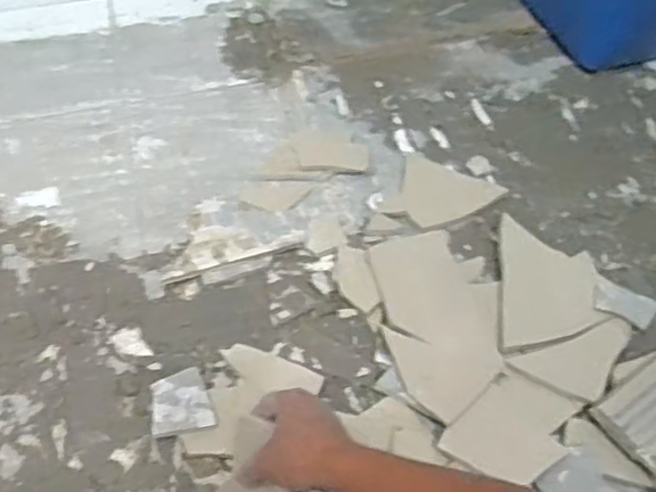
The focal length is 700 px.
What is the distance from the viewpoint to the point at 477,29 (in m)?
1.197

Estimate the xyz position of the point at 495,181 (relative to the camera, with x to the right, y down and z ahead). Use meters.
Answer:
(0.226, -0.088, 0.994)

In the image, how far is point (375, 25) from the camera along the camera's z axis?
1.175 meters

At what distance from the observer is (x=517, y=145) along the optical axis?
1.029 m

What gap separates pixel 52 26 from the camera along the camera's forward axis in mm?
1161

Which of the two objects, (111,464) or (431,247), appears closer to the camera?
(111,464)

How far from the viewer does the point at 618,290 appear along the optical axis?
861mm

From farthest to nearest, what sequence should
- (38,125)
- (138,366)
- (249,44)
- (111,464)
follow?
(249,44), (38,125), (138,366), (111,464)

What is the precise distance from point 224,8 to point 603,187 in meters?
0.677

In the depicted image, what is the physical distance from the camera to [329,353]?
80.4 cm

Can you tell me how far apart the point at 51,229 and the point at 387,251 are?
0.444 m

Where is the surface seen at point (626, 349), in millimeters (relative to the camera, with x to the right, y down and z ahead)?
(325, 114, 817)

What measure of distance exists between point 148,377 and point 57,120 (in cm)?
45.5

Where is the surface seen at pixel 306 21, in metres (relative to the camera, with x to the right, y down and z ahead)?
(-0.038, -0.378, 1.187)

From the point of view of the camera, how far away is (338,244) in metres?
0.902

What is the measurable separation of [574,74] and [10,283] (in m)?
0.887

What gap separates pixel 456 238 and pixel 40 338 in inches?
21.28

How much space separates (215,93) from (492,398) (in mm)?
612

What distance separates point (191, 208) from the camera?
3.070 feet

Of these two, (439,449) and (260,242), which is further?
(260,242)

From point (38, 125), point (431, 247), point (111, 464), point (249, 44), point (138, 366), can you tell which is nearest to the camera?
point (111, 464)

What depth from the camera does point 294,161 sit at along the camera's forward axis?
98.3cm

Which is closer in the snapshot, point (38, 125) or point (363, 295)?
point (363, 295)
